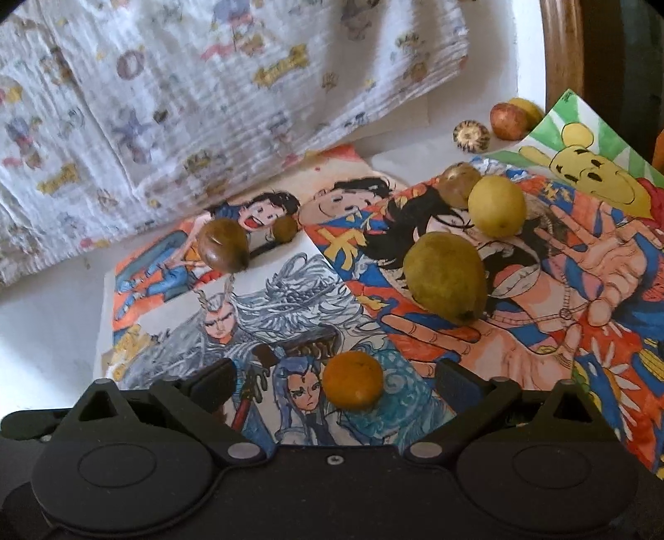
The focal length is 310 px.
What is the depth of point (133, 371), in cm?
22.3
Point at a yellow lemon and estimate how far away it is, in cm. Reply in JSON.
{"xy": [496, 206], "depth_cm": 23.1}
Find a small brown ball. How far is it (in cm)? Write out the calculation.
Pixel: (285, 229)
Endpoints: (273, 236), (297, 223)
Size in pixels = √((297 − 273)² + (236 − 223)²) = 27 px
Real size ≈ 2.8 cm
Distance from the camera = focal length × real size / size in pixels = 310 × 2.8 / 27 = 32.1 cm
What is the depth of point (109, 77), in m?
0.208
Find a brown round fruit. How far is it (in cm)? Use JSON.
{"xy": [459, 185], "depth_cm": 27.2}
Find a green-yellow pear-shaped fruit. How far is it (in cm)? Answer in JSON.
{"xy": [446, 278], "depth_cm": 18.2}
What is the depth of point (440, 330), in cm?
20.7
